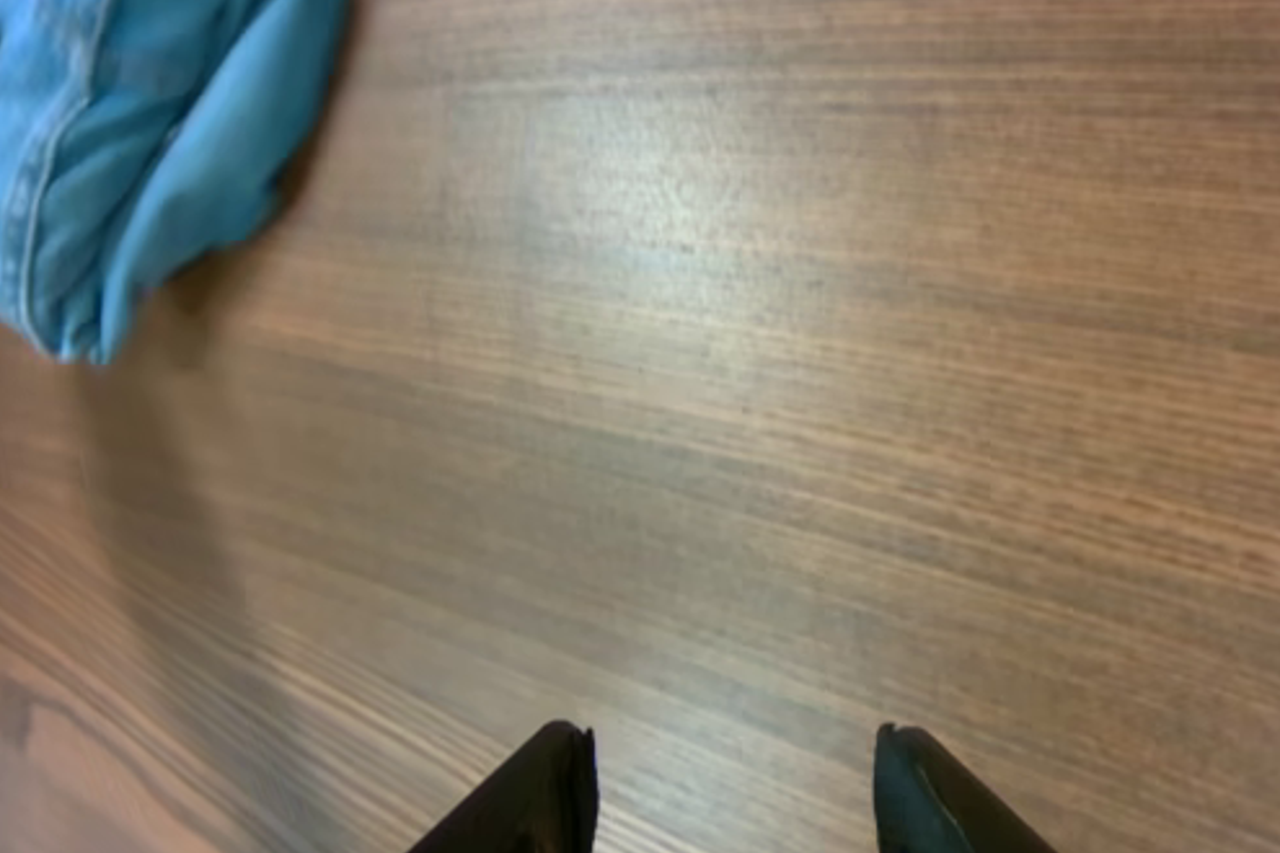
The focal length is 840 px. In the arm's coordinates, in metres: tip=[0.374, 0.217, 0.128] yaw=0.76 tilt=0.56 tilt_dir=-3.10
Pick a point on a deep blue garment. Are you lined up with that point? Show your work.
Deep blue garment: at (117, 104)
Where the gripper would land: (966, 554)
Offset right in the picture ≈ -0.308 m
Offset up in the picture ≈ 0.151 m
Picture right, in the arm's axes = (cos(yaw), sin(yaw)) = (cos(0.76), sin(0.76)) = (0.725, 0.689)
Picture up, in the arm's axes = (-sin(yaw), cos(yaw)) = (-0.689, 0.725)
Move = offset right * picture right + offset up * picture up = -0.308 * (0.725, 0.689) + 0.151 * (-0.689, 0.725) = (-0.327, -0.103) m
New position = tip + move = (0.374, 0.217) + (-0.327, -0.103) = (0.047, 0.114) m
Length of the move = sqrt((-0.327)^2 + (-0.103)^2) = 0.343 m
Lined up (within 0.02 m)? 0.343 >= 0.02, so no
